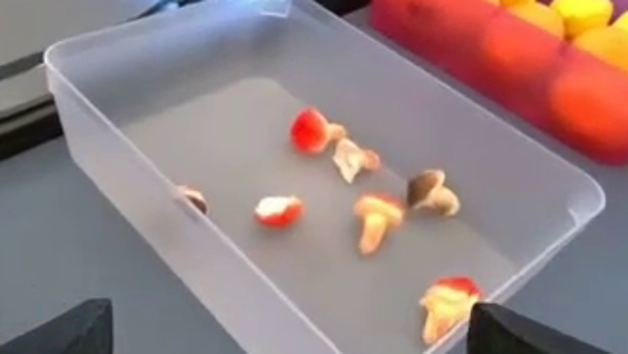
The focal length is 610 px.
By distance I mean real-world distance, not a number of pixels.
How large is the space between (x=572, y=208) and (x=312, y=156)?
0.500 feet

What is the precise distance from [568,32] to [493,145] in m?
0.231

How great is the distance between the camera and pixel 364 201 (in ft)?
1.143

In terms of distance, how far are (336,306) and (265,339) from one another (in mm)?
65

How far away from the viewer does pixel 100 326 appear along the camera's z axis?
0.314 ft

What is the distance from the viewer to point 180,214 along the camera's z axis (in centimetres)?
26.7

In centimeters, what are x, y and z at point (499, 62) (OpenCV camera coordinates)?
(13.6, -8.4, 49.0)

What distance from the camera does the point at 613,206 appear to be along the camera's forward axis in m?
0.433

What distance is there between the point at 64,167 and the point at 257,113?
13.7 centimetres

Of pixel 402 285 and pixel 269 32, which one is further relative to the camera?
pixel 269 32

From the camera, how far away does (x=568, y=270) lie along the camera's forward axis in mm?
377

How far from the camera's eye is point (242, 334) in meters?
0.278

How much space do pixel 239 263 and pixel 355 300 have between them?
99 mm

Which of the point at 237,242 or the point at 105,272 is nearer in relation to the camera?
the point at 105,272

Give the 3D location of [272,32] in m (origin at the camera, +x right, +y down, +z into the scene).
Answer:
(-0.031, -0.101, 0.440)

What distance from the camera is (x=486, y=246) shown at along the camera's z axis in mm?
374

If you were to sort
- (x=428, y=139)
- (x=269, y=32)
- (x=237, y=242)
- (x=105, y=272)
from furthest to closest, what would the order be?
1. (x=269, y=32)
2. (x=428, y=139)
3. (x=237, y=242)
4. (x=105, y=272)

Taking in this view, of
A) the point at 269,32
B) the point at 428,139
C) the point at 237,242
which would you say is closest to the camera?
the point at 237,242

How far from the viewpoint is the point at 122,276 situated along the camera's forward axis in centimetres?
30.1

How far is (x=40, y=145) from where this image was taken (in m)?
0.360

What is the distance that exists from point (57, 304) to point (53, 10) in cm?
217.0

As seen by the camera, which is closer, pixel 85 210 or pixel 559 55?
pixel 85 210

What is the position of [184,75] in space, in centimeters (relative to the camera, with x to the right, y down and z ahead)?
(-8.9, -6.9, 41.2)
